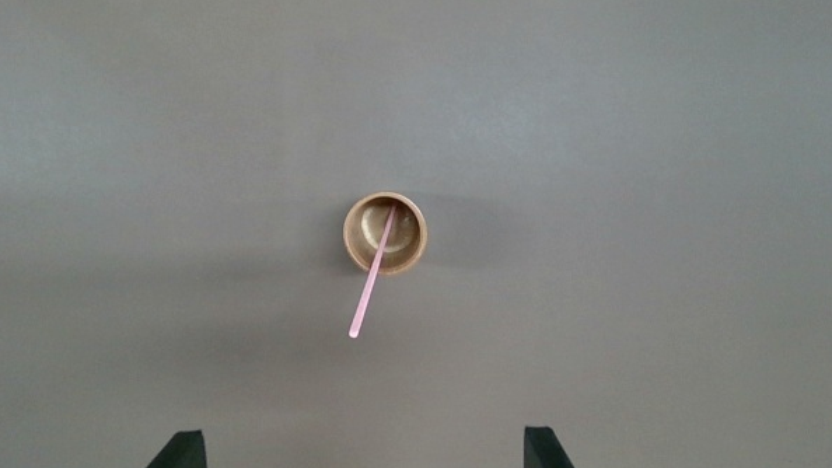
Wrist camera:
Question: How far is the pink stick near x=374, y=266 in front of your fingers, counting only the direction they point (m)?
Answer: Approximately 0.400 m

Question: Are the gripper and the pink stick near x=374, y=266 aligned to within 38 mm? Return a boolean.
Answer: True

